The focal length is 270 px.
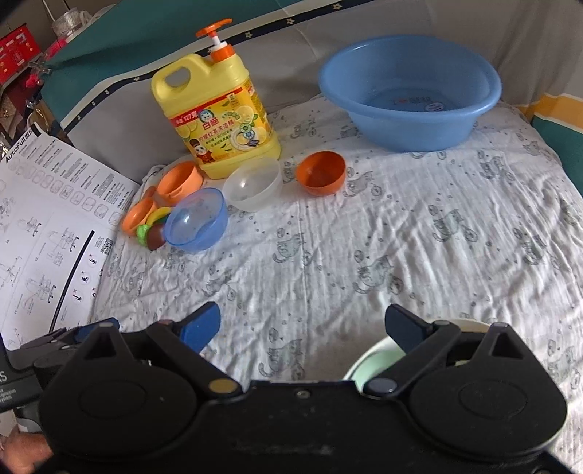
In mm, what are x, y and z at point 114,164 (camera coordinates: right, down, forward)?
(-542, -218, 624)

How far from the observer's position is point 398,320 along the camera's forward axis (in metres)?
0.114

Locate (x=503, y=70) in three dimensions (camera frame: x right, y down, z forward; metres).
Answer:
(0.387, -0.327, 0.332)

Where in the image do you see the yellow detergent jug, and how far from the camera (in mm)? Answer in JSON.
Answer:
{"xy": [219, 116], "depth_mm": 363}

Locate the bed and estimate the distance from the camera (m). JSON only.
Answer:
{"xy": [418, 255], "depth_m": 0.264}

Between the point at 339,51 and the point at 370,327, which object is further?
the point at 339,51

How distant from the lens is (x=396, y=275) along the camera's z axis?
263 millimetres

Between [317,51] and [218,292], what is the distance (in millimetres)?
455

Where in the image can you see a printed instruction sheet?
(47, 225)

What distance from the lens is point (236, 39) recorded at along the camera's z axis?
0.421 meters

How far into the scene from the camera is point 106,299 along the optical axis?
1.319ft

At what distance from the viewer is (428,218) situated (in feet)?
0.933

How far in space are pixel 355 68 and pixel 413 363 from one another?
18.74 inches

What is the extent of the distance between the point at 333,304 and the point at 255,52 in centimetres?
48.0

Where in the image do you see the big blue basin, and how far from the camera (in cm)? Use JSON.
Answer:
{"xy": [407, 91], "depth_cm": 42.1}

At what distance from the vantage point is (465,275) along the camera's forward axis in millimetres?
234

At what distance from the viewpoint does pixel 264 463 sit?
0.035m

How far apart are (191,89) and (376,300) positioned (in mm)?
371

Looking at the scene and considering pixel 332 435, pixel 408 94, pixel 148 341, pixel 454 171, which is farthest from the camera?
pixel 408 94

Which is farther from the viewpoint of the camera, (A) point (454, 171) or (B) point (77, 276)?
(B) point (77, 276)

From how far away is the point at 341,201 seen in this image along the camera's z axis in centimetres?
34.3
